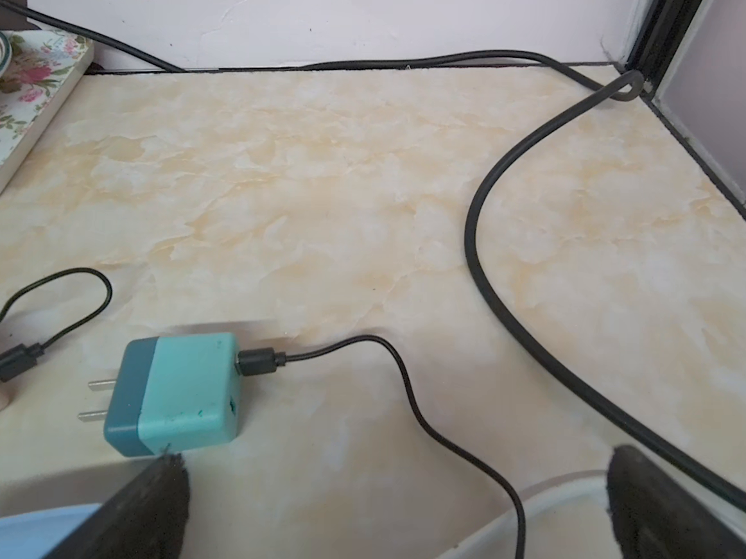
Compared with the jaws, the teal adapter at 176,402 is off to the left.
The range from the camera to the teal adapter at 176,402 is 0.18 metres.
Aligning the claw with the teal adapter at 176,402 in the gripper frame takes 0.09 metres left and 0.05 metres down.
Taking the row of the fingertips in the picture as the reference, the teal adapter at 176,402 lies above it.
